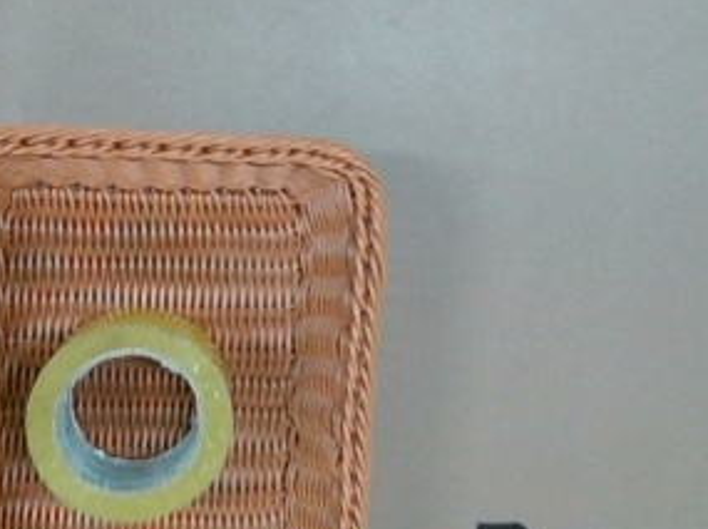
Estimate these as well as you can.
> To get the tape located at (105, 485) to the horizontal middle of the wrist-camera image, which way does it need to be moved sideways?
right
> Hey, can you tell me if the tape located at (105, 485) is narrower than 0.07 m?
no
